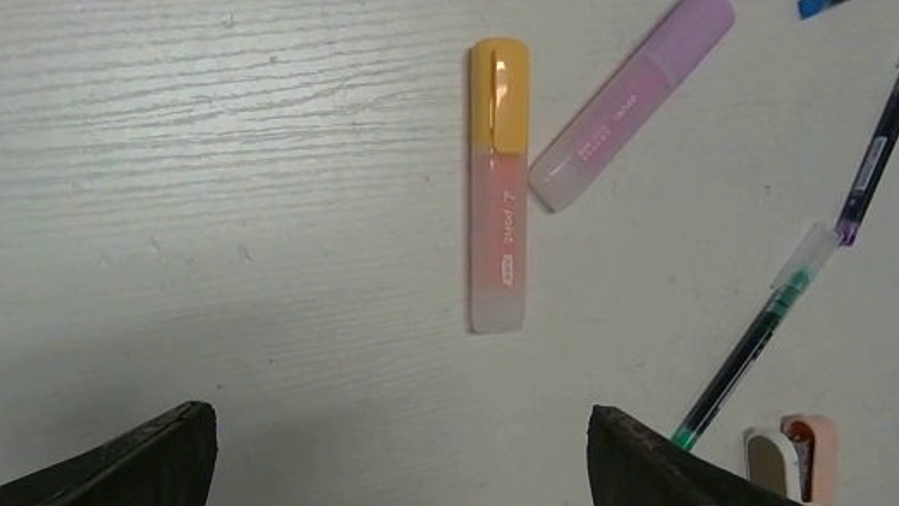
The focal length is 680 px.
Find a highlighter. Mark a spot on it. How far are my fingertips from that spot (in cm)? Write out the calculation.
Where the fingertips would meet: pixel (397, 420), depth ≈ 14.9 cm
Highlighter: pixel (700, 19), depth ≈ 28.7 cm
Forward = object depth − fingertip depth = 28.7 − 14.9 = 13.8 cm
Right of the fingertips ≈ 12.5 cm
Down from the fingertips ≈ -15.6 cm
Straight-line distance = √(forward² + right² + down²) = √(13.8² + 12.5² + (-15.6)²) = 24.3 cm
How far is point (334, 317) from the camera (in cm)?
27.2
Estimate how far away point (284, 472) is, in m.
0.275
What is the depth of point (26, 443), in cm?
24.1
